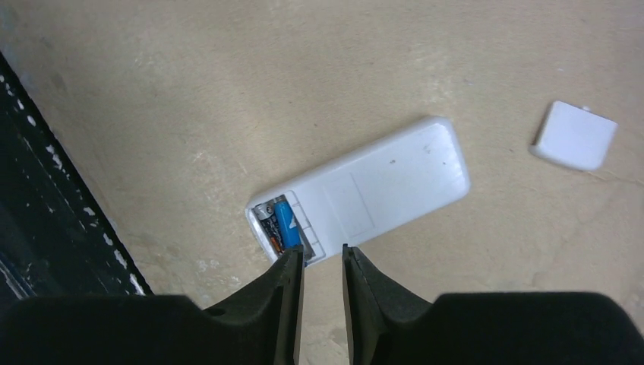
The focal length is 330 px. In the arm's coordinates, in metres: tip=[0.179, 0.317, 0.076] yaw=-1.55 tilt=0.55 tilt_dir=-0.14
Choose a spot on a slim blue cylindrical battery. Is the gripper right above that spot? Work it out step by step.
Slim blue cylindrical battery: pixel (282, 209)
Where the gripper would land: (316, 209)
Offset right in the picture ≈ -0.020 m
Offset up in the picture ≈ -0.001 m
Picture right, in the arm's axes = (cos(yaw), sin(yaw)) = (cos(-1.55), sin(-1.55)) = (0.021, -1.000)
Picture up, in the arm's axes = (-sin(yaw), cos(yaw)) = (1.000, 0.021)
Move = offset right · picture right + offset up · picture up = -0.020 · (0.021, -1.000) + (-0.001) · (1.000, 0.021) = (-0.001, 0.020) m
Target = tip + move = (0.179, 0.317) + (-0.001, 0.020) = (0.178, 0.337) m
Length of the move = √((-0.001)² + 0.020²) = 0.02002 m
Lined up (within 0.02 m)? 0.02002 ≥ 0.02, so no
